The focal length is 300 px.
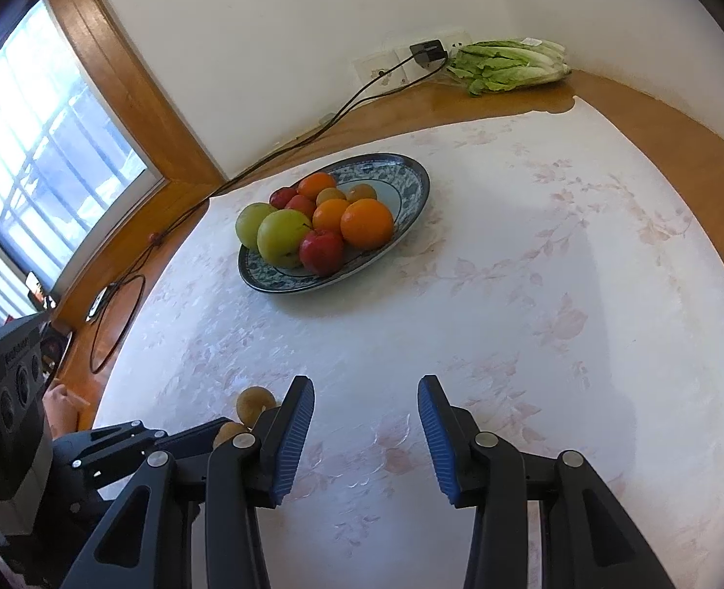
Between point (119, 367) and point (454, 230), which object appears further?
point (119, 367)

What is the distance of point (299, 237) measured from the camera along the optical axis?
208 mm

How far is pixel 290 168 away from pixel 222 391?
35.2 centimetres

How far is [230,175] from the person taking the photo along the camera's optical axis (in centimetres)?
54.1

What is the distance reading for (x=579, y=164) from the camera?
186 mm

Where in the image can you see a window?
[36, 164]

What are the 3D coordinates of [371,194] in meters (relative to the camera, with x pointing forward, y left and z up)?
(0.229, -0.008, 0.079)

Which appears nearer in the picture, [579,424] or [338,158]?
[579,424]

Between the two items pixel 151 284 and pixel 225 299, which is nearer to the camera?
pixel 225 299

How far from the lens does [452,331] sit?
153 millimetres

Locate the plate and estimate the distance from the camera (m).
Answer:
[406,174], 0.244 m

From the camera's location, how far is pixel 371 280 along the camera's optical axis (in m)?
0.199

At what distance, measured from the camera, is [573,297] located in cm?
13.2

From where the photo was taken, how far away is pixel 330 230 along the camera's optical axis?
0.205 meters

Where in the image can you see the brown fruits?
(255, 404)

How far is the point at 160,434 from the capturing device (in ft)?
0.438

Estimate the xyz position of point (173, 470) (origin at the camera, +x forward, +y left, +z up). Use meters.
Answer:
(0.060, 0.053, -0.048)

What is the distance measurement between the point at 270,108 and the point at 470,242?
50.6cm

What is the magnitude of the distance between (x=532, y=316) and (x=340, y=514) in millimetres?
137

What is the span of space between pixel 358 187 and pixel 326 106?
404 mm
